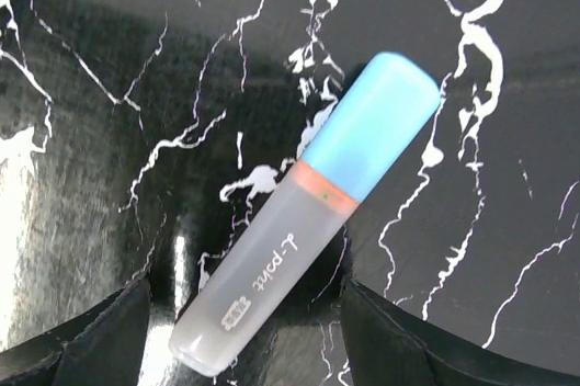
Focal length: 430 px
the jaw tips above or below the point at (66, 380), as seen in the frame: above
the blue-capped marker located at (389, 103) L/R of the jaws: right
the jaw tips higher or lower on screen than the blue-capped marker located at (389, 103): lower
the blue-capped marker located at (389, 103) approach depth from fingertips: 3 centimetres
